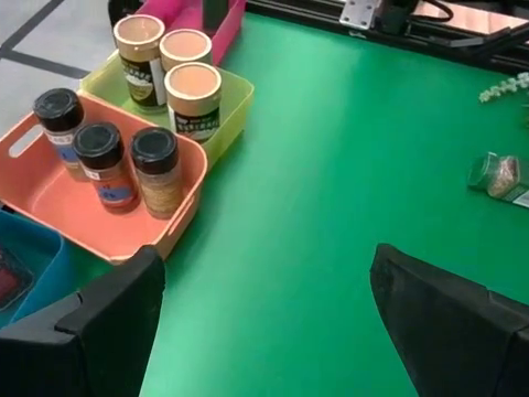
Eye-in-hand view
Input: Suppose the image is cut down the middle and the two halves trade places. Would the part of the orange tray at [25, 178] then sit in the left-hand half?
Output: No.
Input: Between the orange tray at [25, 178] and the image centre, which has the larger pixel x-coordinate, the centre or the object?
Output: The centre.
